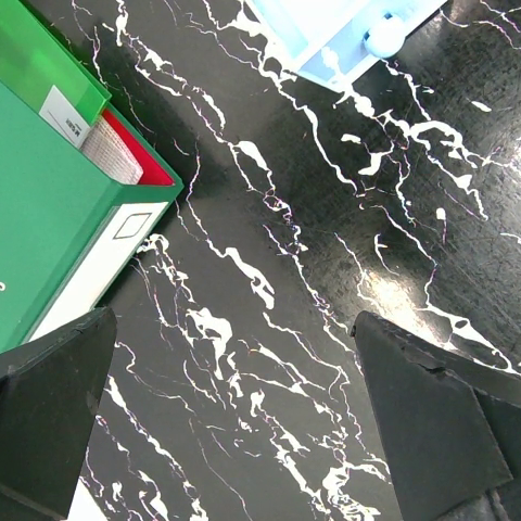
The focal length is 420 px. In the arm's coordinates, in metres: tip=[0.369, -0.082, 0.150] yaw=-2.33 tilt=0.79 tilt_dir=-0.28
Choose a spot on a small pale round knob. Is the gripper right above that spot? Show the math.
Small pale round knob: pixel (384, 38)
Spot straight below the gripper: (326, 261)
Error right in the image ≈ 0.033 m
Error up in the image ≈ 0.115 m
Image right, in the arm's axes = (cos(yaw), sin(yaw)) = (cos(-2.33), sin(-2.33)) = (-0.688, -0.725)
Image up, in the arm's axes = (-sin(yaw), cos(yaw)) = (0.725, -0.688)
Move = error right × image right + error up × image up = 0.033 × (-0.688, -0.725) + 0.115 × (0.725, -0.688) = (0.061, -0.103) m
Target = tip + move = (0.369, -0.082) + (0.061, -0.103) = (0.430, -0.185) m
Distance to move = √(0.061² + (-0.103)²) = 0.120 m
Lined up (within 0.02 m)? 0.120 ≥ 0.02, so no
